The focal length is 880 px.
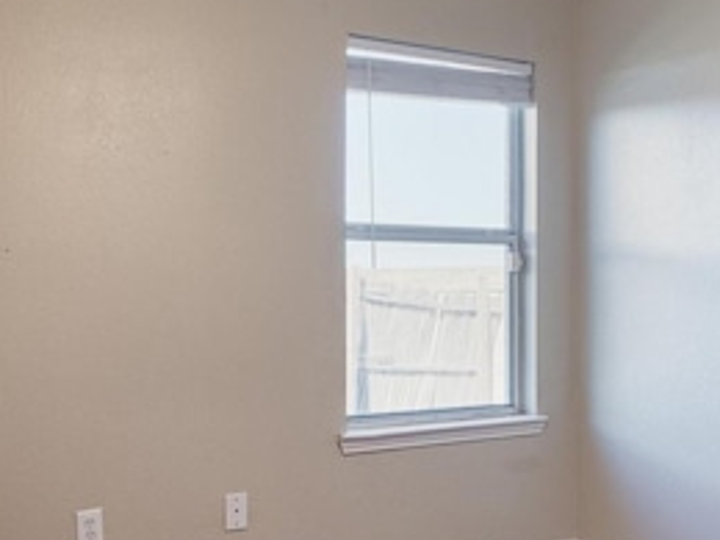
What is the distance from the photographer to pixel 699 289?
3094 mm

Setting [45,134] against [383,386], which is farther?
[383,386]

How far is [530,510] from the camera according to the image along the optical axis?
354 cm

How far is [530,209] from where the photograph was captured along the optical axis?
142 inches

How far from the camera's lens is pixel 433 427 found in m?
3.32

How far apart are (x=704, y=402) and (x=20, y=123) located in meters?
2.43

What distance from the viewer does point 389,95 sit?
334 centimetres

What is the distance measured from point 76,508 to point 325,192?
1.33 m

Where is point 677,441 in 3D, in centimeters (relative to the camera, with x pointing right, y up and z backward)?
(117, -63, -315)

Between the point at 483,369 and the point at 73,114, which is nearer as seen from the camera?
the point at 73,114

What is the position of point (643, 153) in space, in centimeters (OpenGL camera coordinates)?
(109, 44, -334)

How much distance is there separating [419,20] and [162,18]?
3.14 feet

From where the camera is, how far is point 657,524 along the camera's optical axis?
3.23m

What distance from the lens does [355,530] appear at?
318 centimetres

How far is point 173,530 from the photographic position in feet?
9.48

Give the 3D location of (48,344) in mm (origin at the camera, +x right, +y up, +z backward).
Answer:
(-937, -233, -2743)

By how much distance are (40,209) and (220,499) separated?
3.59 feet

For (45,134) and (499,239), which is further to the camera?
(499,239)

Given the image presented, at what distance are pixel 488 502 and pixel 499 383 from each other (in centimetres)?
49

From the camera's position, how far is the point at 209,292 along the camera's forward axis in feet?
9.75

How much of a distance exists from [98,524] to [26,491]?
0.79 feet
